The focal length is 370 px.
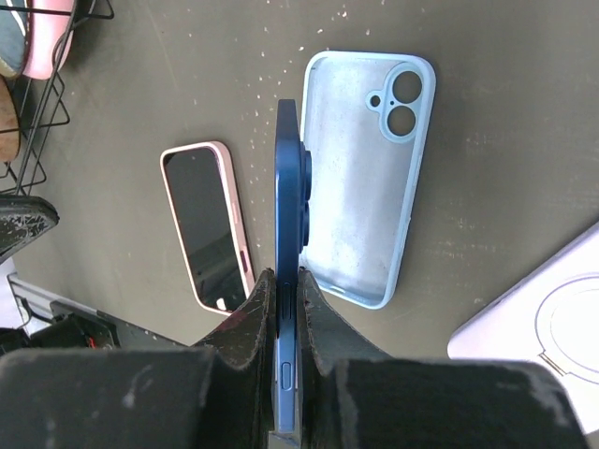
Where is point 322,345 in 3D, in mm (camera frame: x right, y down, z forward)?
(5, 25, 77)

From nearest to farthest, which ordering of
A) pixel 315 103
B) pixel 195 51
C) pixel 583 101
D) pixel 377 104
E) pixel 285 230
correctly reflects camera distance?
1. pixel 285 230
2. pixel 583 101
3. pixel 377 104
4. pixel 315 103
5. pixel 195 51

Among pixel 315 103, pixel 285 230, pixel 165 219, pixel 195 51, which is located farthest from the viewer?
pixel 165 219

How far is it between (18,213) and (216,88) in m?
0.158

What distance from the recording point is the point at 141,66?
1.030 feet

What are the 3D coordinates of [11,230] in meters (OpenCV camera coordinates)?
(-0.137, 0.001, 0.173)

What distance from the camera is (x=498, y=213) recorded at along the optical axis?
189mm

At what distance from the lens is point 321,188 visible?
243mm

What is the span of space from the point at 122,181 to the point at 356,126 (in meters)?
0.279

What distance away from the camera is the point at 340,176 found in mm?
233

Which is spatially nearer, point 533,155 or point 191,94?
point 533,155

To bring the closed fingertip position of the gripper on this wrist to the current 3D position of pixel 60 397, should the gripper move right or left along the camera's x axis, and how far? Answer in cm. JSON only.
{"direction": "left", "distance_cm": 1.7}

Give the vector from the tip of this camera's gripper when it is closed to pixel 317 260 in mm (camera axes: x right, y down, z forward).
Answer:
(17, 3, 114)

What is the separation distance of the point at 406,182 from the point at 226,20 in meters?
0.167

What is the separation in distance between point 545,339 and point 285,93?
0.205m

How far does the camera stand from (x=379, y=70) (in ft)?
0.656

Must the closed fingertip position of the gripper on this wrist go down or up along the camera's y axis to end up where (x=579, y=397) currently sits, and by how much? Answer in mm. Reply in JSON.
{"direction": "down", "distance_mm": 65}

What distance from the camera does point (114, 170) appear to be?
389 millimetres

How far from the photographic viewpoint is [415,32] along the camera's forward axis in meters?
0.186

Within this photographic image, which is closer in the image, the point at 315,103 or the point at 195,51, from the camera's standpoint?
the point at 315,103

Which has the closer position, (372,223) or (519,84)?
(519,84)

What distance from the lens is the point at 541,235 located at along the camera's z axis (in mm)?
181

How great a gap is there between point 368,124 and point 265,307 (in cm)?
14.6

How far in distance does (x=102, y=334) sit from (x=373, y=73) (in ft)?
1.671

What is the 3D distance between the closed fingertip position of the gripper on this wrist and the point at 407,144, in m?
0.107

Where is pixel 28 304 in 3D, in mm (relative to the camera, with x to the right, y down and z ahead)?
(-527, 150, 705)

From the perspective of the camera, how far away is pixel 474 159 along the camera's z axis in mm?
188
